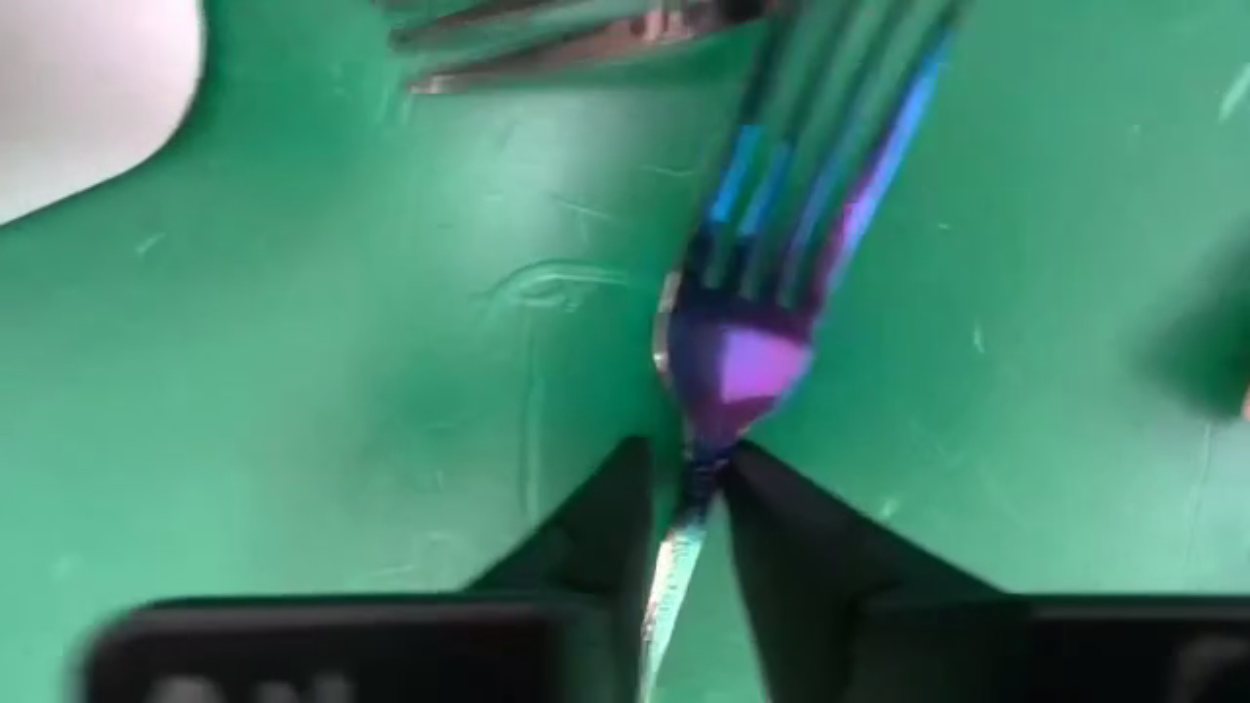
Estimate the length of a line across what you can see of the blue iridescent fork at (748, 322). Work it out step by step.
Physical span: about 2.2 cm
Opposite edges: (667, 285), (811, 351)
Span in the image = sqrt((811 - 667)^2 + (351 - 285)^2) = 158 px
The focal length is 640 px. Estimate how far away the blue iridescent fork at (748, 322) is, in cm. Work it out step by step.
Distance = focal length * physical span / span in the image = 640 * 2.2 / 158 = 8.9 cm
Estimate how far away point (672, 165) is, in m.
0.086
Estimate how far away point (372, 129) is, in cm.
8.7
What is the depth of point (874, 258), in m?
0.089
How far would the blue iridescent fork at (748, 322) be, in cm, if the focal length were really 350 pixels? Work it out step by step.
Distance = focal length * physical span / span in the image = 350 * 2.2 / 158 = 4.9 cm
